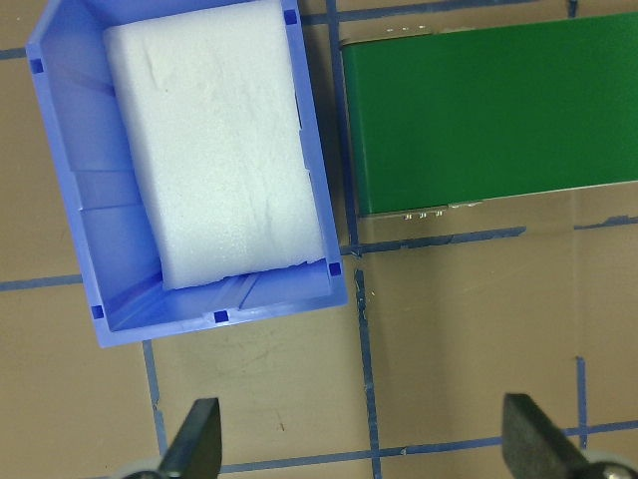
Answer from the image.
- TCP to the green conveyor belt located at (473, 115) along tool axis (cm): 27
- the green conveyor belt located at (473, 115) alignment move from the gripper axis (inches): right: 5, then up: 6
